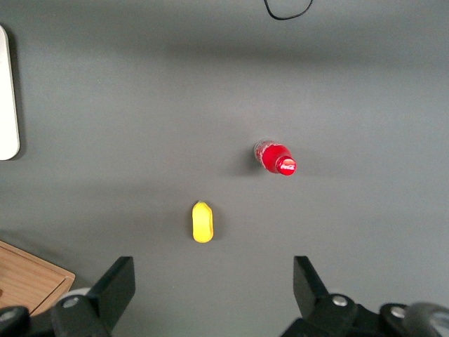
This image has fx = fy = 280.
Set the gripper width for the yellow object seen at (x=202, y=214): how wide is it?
About 0.040 m
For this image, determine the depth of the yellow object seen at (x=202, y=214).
About 0.571 m
